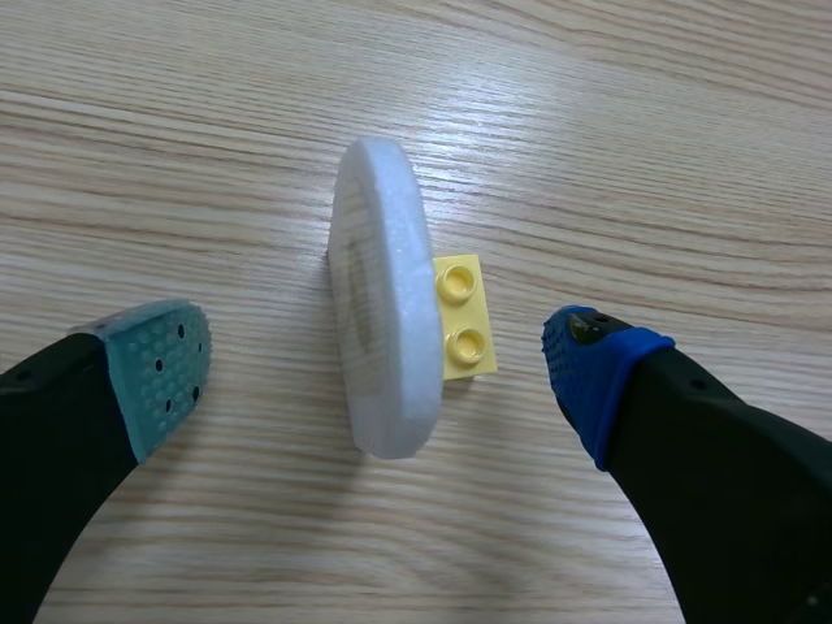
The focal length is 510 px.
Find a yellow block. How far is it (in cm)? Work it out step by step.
Pixel: (466, 328)
Opposite edges: (460, 256), (470, 376)
Size in pixels = √((470 − 460)² + (376 − 256)²) = 120 px
Physical size ≈ 3.3 cm
Distance from the camera = focal length × physical size ÷ size in pixels = 510 × 3.3 ÷ 120 = 14.0 cm
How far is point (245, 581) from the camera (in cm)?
13.6
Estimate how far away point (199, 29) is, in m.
0.16
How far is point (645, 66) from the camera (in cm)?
19.5
